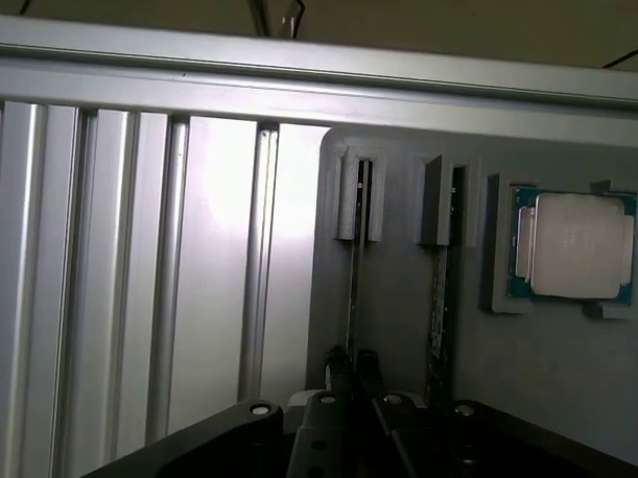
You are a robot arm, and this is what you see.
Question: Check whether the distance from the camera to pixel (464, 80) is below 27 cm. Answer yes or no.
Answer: Yes.

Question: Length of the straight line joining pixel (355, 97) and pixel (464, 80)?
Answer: 5.0 cm.

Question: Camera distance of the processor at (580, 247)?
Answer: 16.5 cm.

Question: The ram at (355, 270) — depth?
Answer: 17.1 cm.

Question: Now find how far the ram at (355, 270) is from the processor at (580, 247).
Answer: 9.1 cm.

